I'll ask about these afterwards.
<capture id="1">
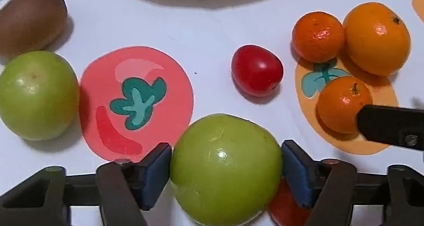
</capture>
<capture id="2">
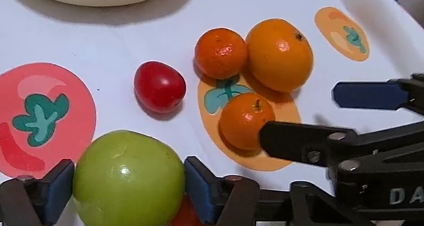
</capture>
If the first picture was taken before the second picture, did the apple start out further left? No.
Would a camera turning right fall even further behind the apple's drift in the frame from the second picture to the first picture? No.
